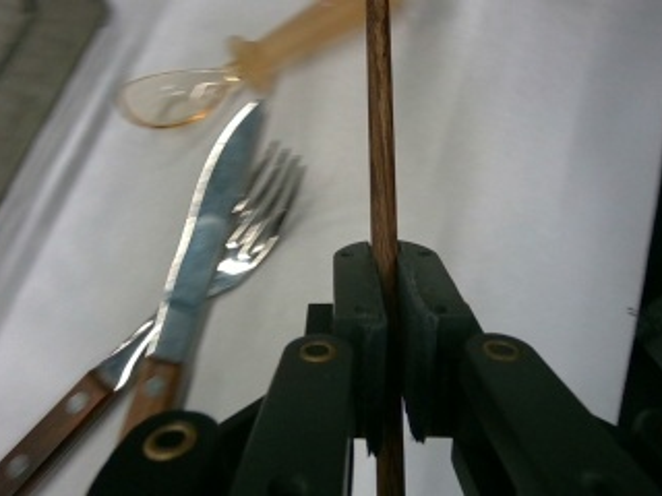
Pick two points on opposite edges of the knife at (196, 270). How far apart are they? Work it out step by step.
Physical span ≈ 1.5 cm
Edge pixels: (173, 263), (211, 275)
Span in pixels = √((211 − 173)² + (275 − 263)²) = 40 px
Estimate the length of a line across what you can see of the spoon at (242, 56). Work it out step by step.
Physical span ≈ 2.3 cm
Edge pixels: (235, 38), (257, 89)
Span in pixels = √((257 − 235)² + (89 − 38)²) = 56 px
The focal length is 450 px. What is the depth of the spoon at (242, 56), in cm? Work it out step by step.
Depth = focal length × physical span ÷ span in pixels = 450 × 2.3 ÷ 56 = 18.5 cm
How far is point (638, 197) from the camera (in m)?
0.170
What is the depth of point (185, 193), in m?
0.182
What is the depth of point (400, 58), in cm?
19.2
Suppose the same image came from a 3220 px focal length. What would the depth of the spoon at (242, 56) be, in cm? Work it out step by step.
Depth = focal length × physical span ÷ span in pixels = 3220 × 2.3 ÷ 56 = 132.2 cm
